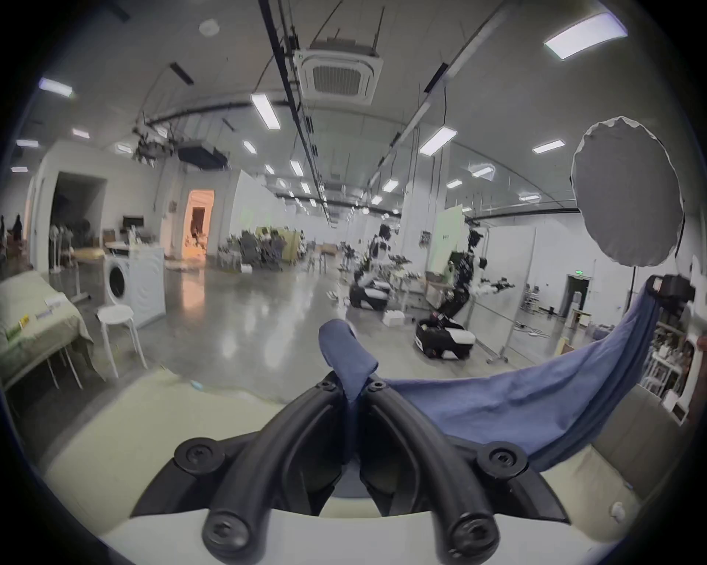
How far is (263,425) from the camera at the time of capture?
55.0 cm

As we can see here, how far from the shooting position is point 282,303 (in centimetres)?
335.8

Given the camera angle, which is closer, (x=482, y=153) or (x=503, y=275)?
(x=503, y=275)

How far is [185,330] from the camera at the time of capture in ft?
5.785

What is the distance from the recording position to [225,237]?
18.618ft

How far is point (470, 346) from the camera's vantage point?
7.063 feet

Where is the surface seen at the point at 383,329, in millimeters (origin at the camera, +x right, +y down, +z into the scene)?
(424, 659, 2938)

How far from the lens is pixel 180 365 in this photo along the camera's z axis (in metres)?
1.258

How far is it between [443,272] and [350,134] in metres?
5.959

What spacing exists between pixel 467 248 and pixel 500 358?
5.045 ft

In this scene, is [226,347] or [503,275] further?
[503,275]

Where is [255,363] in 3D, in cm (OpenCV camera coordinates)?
(-86.5, 70.9, 162.7)

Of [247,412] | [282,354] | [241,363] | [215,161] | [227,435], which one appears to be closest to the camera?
[227,435]

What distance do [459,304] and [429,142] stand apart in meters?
3.258

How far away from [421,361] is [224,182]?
7233 mm

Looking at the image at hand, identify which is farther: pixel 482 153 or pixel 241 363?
pixel 482 153

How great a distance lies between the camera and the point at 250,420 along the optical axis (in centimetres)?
55.1

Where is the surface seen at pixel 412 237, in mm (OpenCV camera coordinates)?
(1669, -1329, 5712)

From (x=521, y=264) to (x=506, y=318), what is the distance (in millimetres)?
719

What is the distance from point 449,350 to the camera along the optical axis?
213.9cm

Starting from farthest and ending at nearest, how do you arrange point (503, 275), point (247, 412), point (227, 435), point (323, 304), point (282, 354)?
point (323, 304) → point (503, 275) → point (282, 354) → point (247, 412) → point (227, 435)

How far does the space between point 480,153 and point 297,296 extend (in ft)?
24.524

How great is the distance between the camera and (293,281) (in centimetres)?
509.2
